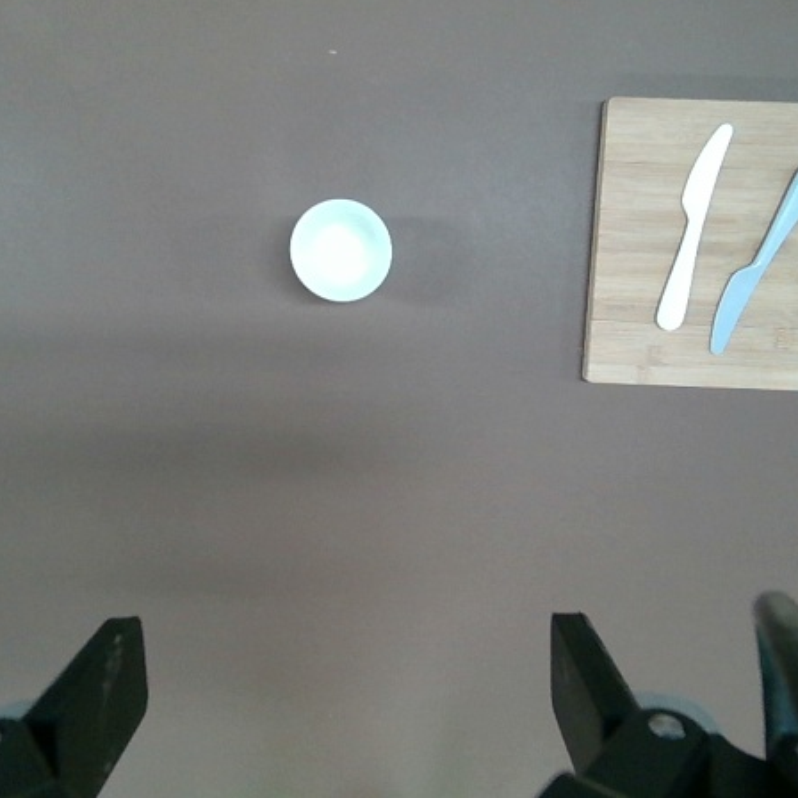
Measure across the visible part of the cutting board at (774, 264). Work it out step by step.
Real size ≈ 23.6 cm
Edges: (770, 387), (780, 104)
Size in pixels = √((780 − 770)² + (387 − 104)²) = 283 px
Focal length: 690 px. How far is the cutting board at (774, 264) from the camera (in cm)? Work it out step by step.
Distance = focal length × real size ÷ size in pixels = 690 × 23.6 ÷ 283 = 57.5 cm
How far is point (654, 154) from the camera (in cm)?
56.5
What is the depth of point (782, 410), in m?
0.609
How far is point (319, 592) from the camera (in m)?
0.648
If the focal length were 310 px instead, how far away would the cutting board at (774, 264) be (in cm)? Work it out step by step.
Distance = focal length × real size ÷ size in pixels = 310 × 23.6 ÷ 283 = 25.9 cm
